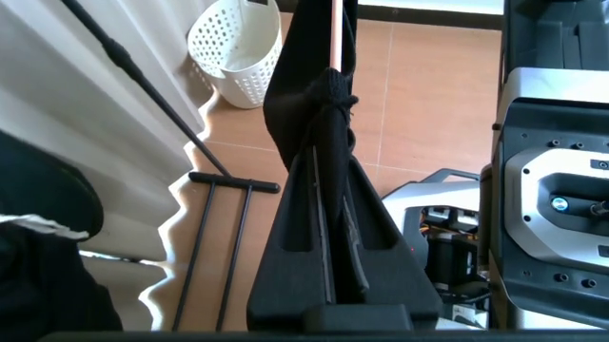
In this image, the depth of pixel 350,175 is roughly 11 centimetres.
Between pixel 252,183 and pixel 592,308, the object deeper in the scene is pixel 252,183.
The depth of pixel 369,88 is 145 centimetres.
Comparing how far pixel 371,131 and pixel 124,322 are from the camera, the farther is pixel 371,131.
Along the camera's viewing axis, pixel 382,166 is 131 centimetres out.
